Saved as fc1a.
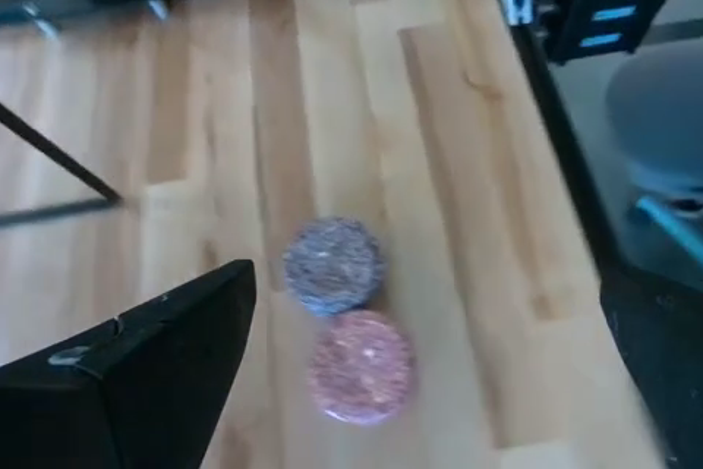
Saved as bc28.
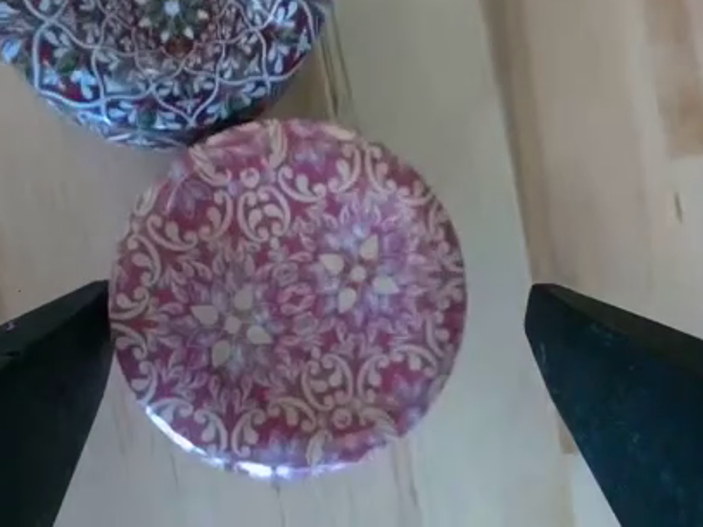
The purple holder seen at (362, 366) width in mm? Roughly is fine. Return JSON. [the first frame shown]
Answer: {"value_mm": 58}
